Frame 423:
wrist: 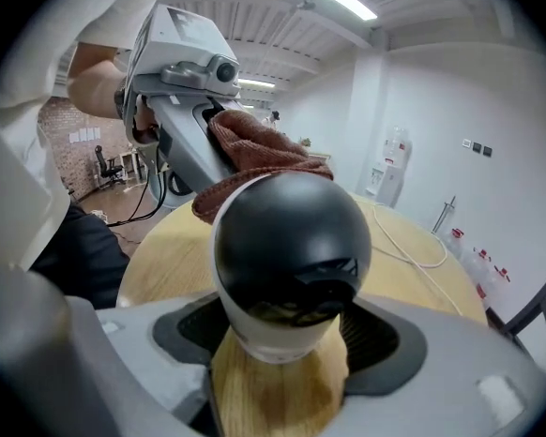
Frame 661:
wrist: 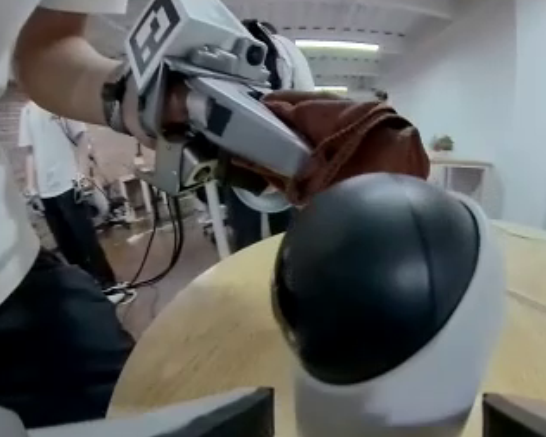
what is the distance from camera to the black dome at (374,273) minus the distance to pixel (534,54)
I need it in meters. -1.126
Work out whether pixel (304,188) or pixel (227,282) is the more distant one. pixel (227,282)
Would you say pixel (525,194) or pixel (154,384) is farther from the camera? pixel (525,194)
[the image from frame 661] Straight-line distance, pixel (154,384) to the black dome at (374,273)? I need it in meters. 0.170
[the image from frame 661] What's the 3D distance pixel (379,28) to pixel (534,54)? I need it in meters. 3.307
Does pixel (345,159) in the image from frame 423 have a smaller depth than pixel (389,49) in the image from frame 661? Yes.
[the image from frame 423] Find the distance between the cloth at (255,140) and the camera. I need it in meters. 0.083
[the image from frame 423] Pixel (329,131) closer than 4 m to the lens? Yes.
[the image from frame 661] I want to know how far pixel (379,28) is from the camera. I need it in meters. 3.852
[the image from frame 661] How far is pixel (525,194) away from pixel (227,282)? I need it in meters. 2.209
